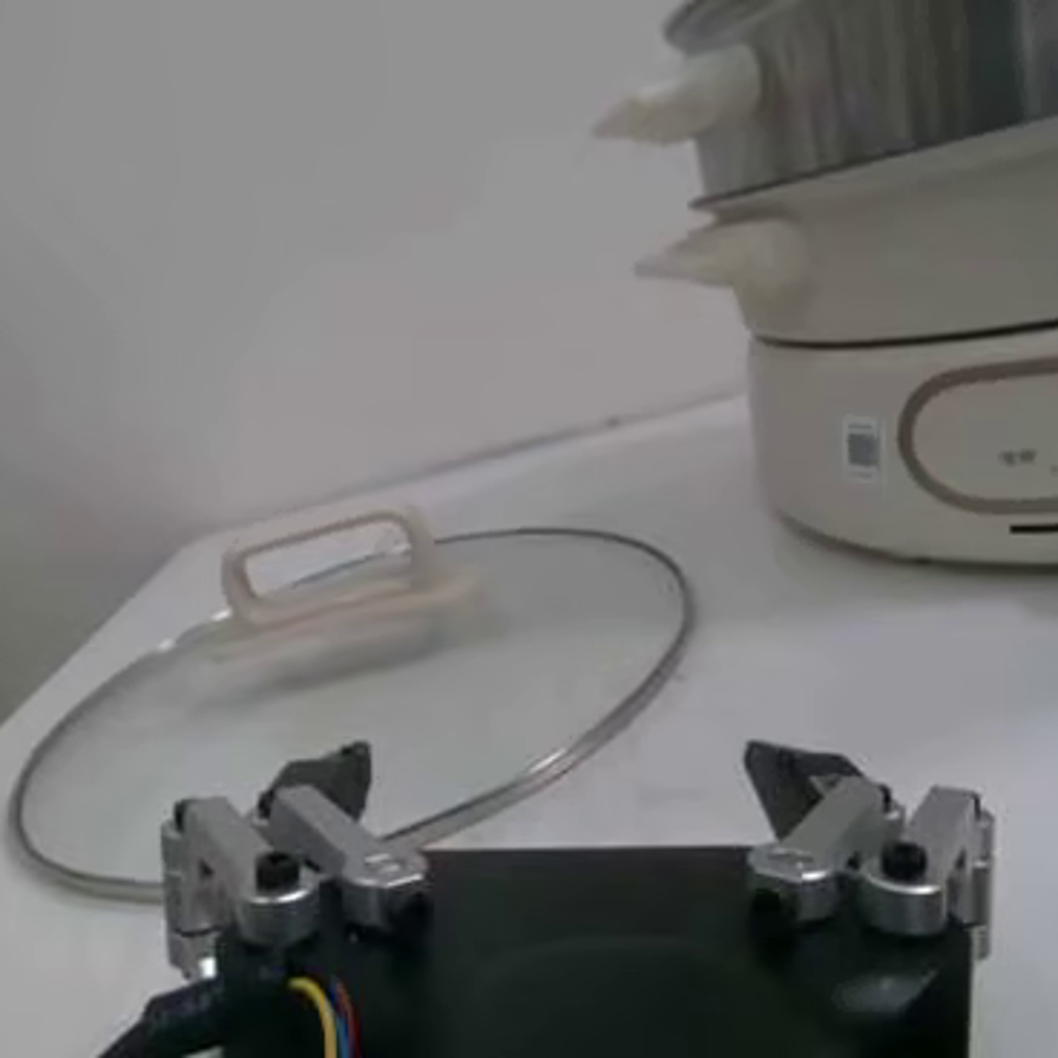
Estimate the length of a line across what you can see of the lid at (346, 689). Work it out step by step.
Actual size ≈ 29.1 cm
Endpoints: (33, 756), (692, 616)
Size in the image = √((692 - 33)² + (756 - 616)²) = 674 px
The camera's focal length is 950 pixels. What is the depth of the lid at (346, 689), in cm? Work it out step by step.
Distance = focal length × actual size / size in the image = 950 × 29.1 / 674 = 41.0 cm
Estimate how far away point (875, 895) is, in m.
0.15
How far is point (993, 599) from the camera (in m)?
0.33
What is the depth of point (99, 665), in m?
0.52
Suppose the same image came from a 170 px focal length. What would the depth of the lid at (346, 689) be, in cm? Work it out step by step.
Distance = focal length × actual size / size in the image = 170 × 29.1 / 674 = 7.3 cm
